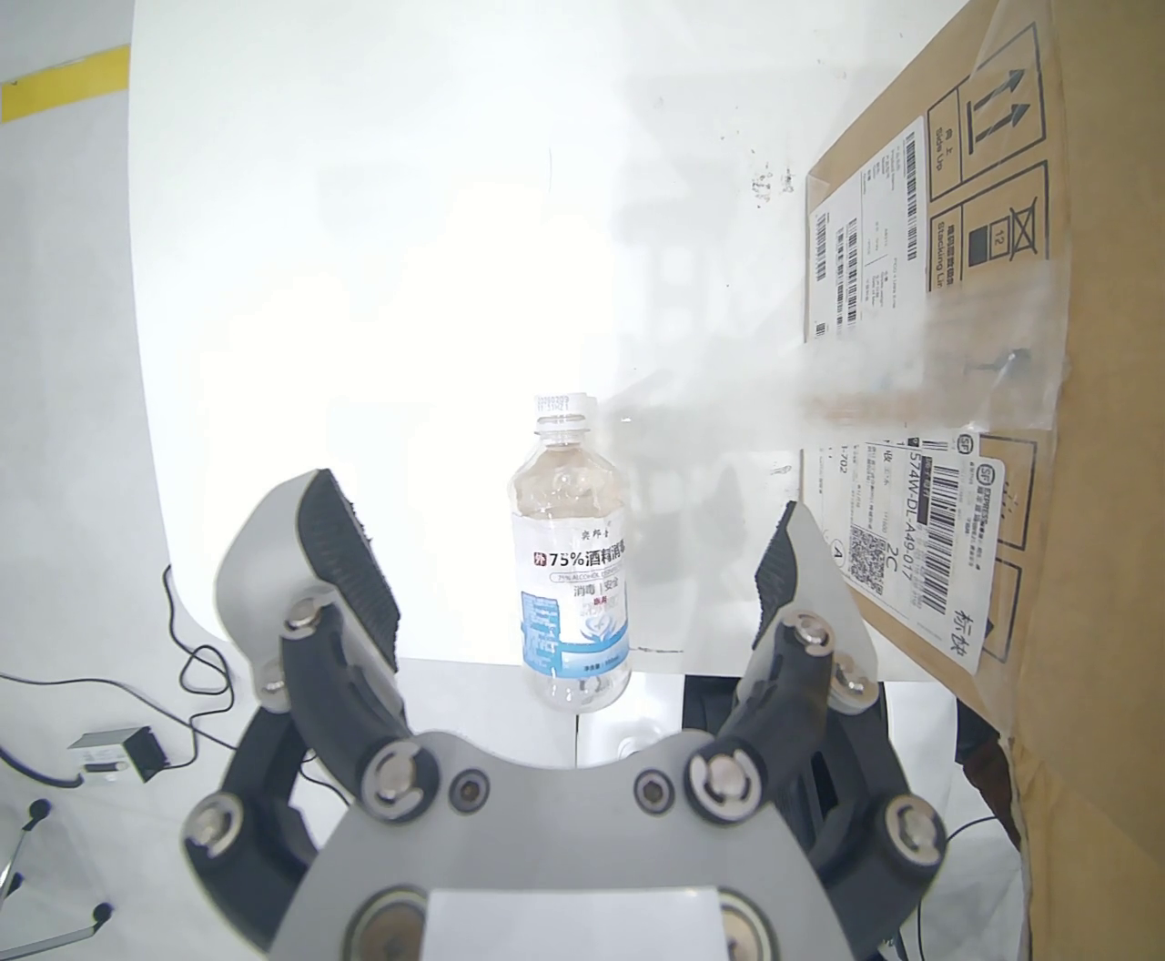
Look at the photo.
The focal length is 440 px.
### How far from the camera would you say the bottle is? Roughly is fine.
approximately 228mm

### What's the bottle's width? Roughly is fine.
approximately 60mm

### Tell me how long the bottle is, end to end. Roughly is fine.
approximately 176mm

